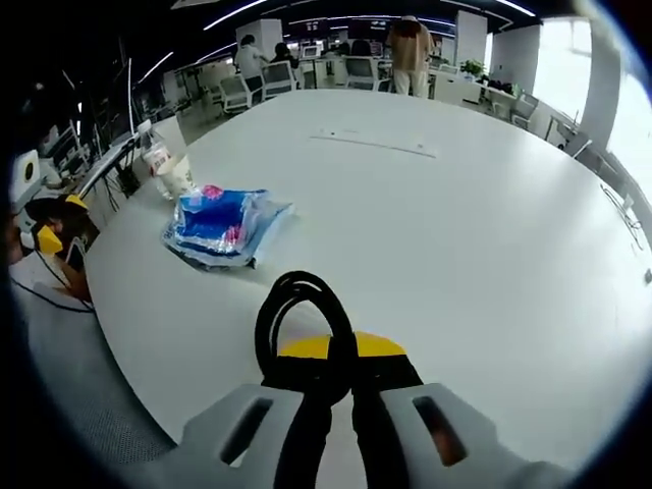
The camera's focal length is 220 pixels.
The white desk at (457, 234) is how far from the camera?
24.4cm
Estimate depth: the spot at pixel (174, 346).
16.4cm
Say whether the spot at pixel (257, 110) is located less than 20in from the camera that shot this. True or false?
False
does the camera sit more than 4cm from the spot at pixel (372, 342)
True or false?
True
